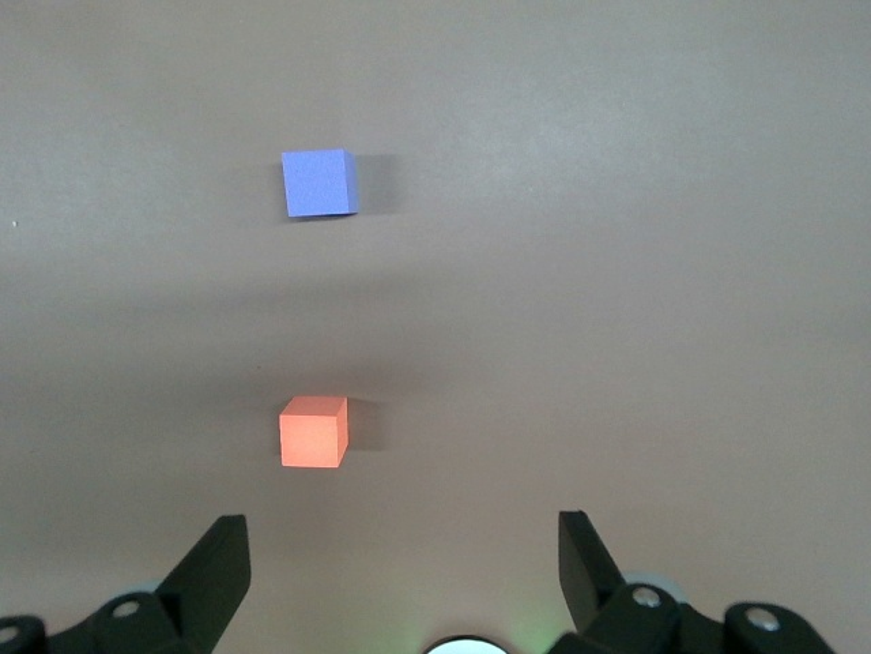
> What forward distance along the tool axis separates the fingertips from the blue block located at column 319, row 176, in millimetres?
About 359 mm along the axis.
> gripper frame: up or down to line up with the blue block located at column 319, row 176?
You'd move up.
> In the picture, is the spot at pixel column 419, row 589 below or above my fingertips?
In the picture, the spot at pixel column 419, row 589 is below the fingertips.
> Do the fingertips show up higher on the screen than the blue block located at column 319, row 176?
No.
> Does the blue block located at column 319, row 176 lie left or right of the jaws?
Should be left.
